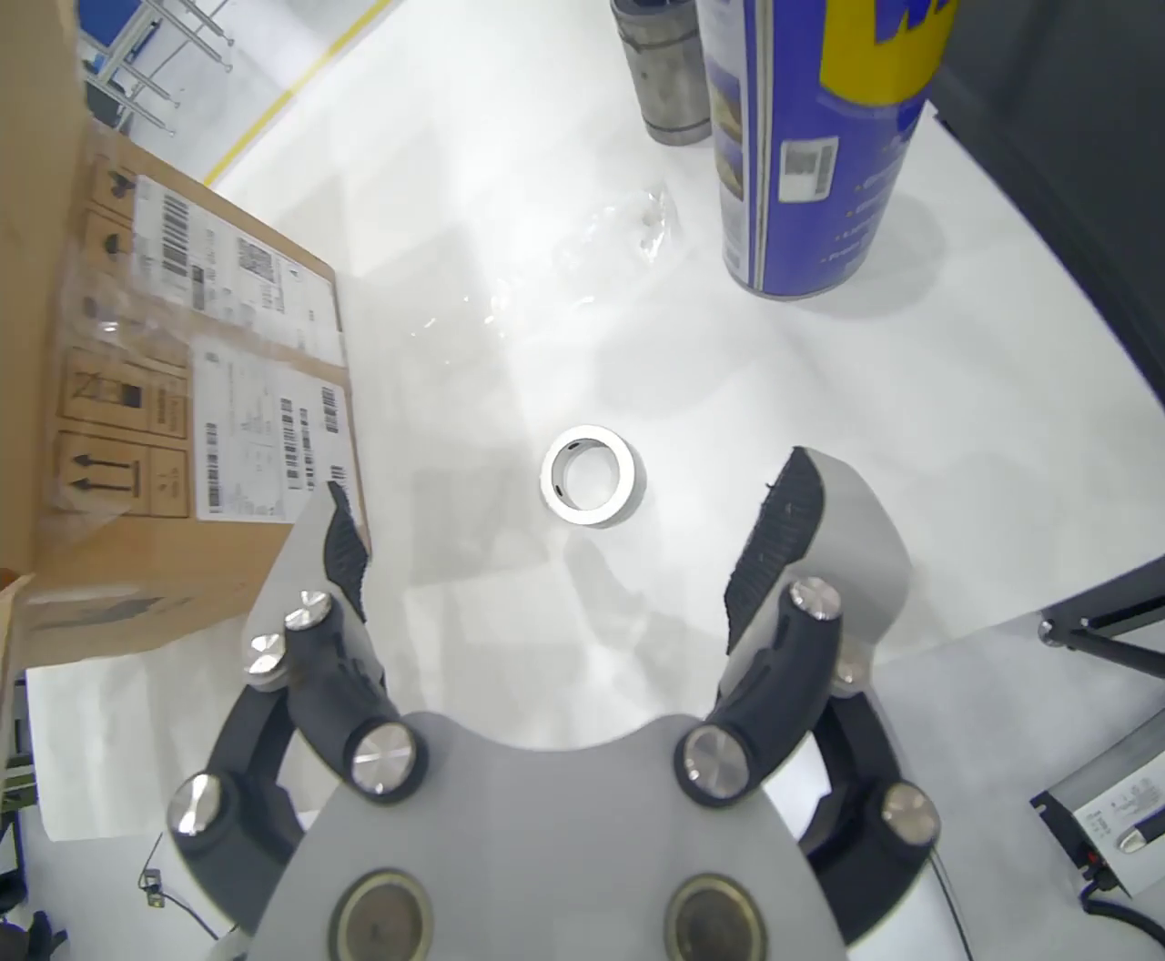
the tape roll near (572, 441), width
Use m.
0.052 metres.

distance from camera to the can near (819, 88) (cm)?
9.7 centimetres.

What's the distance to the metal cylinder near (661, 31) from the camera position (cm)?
17.3 centimetres.

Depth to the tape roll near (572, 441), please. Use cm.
22.1 centimetres.

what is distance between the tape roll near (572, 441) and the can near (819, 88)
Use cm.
15.9 centimetres.

